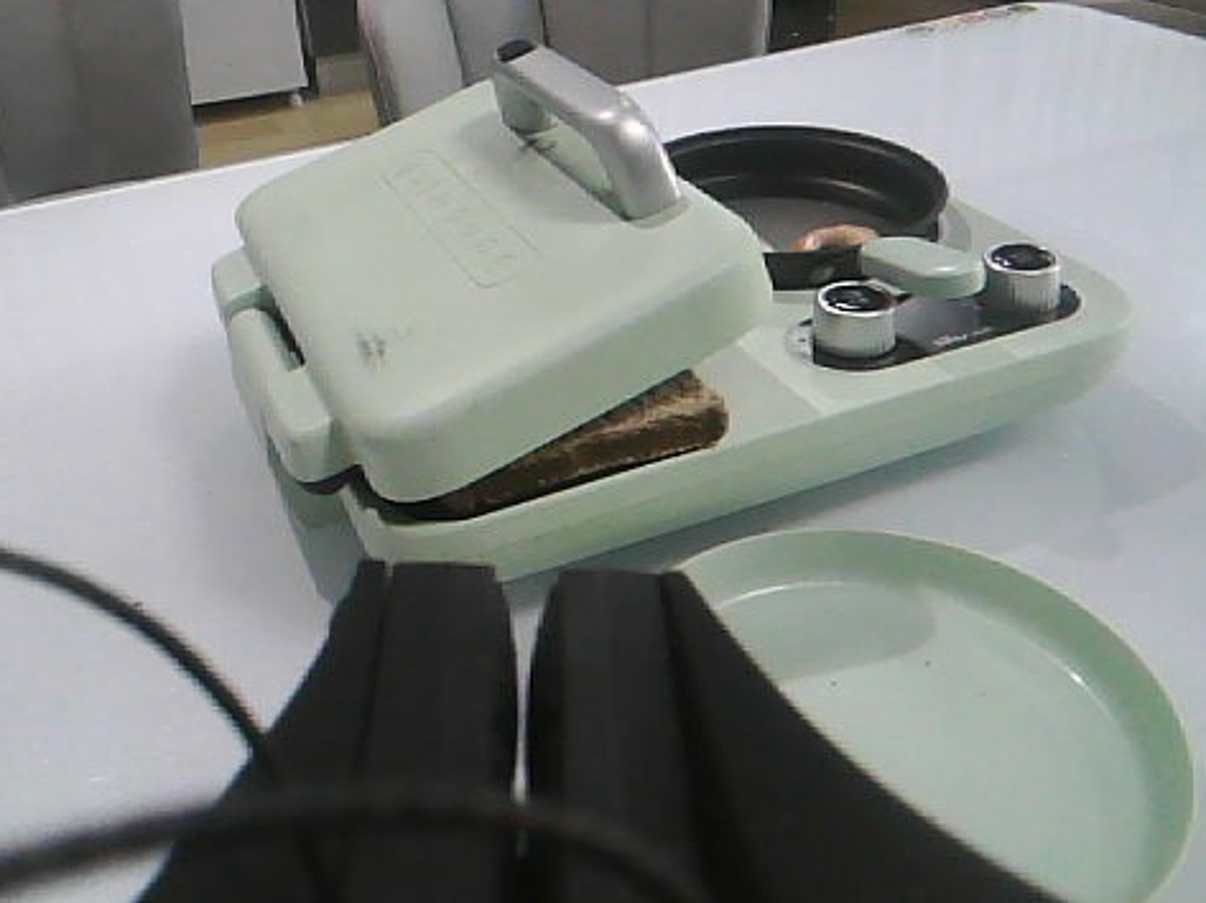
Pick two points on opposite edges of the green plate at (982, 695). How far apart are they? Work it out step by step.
True size ≈ 16.7 cm
Opposite edges: (754, 538), (1184, 836)
Apparent size = √((1184 − 754)² + (836 − 538)²) = 523 px
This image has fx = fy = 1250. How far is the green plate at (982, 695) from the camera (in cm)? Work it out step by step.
Distance from the camera = focal length × true size ÷ apparent size = 1250 × 16.7 ÷ 523 = 39.9 cm
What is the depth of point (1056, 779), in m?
0.389
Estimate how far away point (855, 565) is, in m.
0.472
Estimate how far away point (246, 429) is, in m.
0.605
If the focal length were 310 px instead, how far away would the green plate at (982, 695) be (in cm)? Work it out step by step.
Distance from the camera = focal length × true size ÷ apparent size = 310 × 16.7 ÷ 523 = 9.9 cm
